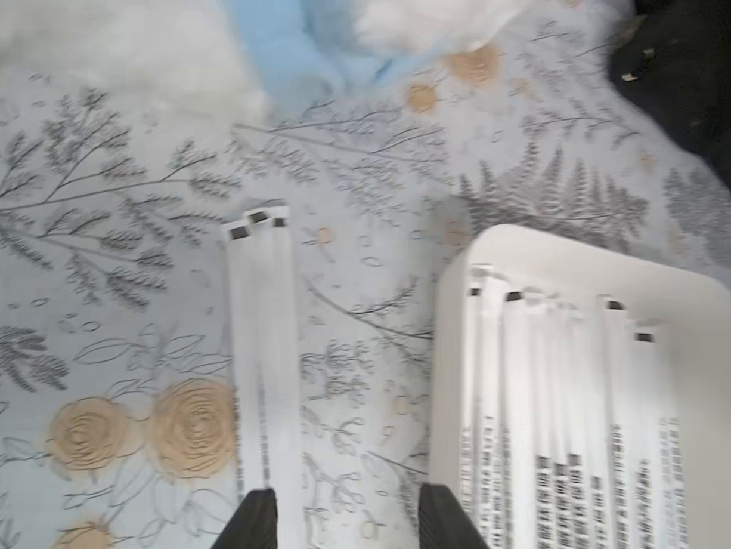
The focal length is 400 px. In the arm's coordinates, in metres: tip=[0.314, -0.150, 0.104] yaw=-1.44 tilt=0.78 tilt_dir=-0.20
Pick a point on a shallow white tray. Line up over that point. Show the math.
Shallow white tray: pixel (568, 250)
Going straight down, the gripper lands at: (279, 451)
Error right in the image ≈ 0.143 m
Error up in the image ≈ 0.090 m
Image right, in the arm's axes = (cos(yaw), sin(yaw)) = (cos(-1.44), sin(-1.44)) = (0.130, -0.991)
Image up, in the arm's axes = (-sin(yaw), cos(yaw)) = (0.991, 0.130)
Move = error right × image right + error up × image up = 0.143 × (0.130, -0.991) + 0.090 × (0.991, 0.130) = (0.108, -0.130) m
New position = tip + move = (0.314, -0.150) + (0.108, -0.130) = (0.422, -0.280) m
Distance to move = √(0.108² + (-0.130)²) = 0.169 m
Lined up already (within 0.02 m)? 0.169 ≥ 0.02, so no
